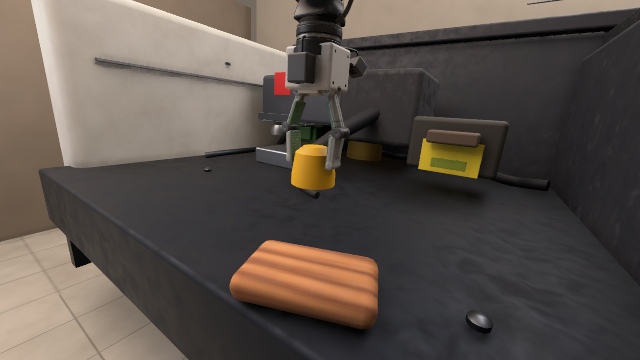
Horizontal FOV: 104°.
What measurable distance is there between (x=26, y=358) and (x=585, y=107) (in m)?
2.554

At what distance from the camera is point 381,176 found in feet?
4.411

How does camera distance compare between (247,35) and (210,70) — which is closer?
(210,70)

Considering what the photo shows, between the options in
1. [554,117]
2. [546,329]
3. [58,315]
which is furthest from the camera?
[554,117]

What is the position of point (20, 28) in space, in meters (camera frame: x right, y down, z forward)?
(-1.990, -1.007, 1.681)

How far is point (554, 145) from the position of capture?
145.7 centimetres

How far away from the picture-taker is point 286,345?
35.4 centimetres

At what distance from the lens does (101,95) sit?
1.132 metres

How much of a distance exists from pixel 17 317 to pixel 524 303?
199.4 cm

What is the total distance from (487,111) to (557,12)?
73.9 cm

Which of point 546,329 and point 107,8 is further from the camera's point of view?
point 107,8

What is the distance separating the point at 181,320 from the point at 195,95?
131.1 cm

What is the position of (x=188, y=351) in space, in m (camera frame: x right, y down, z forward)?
(-0.282, 0.368, 0.543)

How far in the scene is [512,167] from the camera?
5.196 feet

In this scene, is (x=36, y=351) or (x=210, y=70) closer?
(x=36, y=351)

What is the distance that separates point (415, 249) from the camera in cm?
61.9

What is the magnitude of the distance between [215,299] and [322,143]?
34.65 inches

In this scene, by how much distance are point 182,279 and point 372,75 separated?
1209 millimetres

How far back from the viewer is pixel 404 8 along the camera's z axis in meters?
2.042

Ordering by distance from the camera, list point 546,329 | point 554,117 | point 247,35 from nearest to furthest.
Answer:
point 546,329 < point 554,117 < point 247,35

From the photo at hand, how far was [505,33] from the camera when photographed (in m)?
1.457

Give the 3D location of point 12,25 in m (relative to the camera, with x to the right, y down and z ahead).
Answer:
(-2.008, -1.009, 1.652)

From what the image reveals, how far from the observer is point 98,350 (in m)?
1.067
